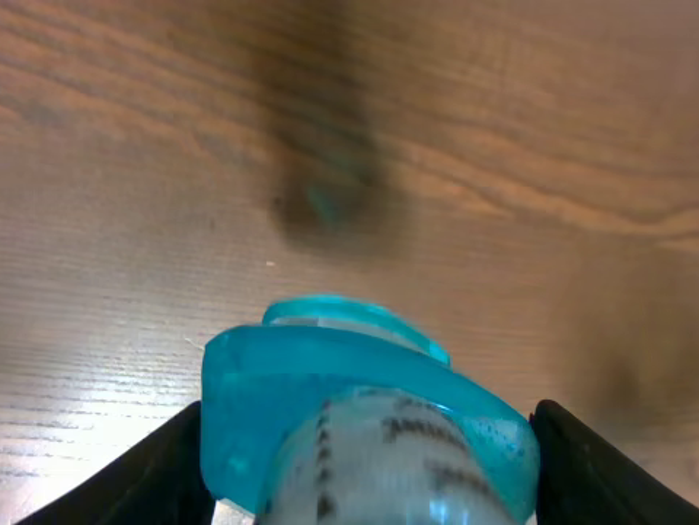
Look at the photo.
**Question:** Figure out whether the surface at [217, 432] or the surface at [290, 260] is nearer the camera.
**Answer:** the surface at [217, 432]

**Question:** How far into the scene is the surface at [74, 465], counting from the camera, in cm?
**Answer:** 25.7 centimeters

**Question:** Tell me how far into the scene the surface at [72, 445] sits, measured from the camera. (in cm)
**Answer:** 25.5 centimeters

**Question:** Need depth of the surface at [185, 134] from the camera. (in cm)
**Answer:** 25.1 centimeters

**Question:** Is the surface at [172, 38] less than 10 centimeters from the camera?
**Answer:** no

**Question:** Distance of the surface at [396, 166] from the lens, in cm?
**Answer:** 28.9 centimeters

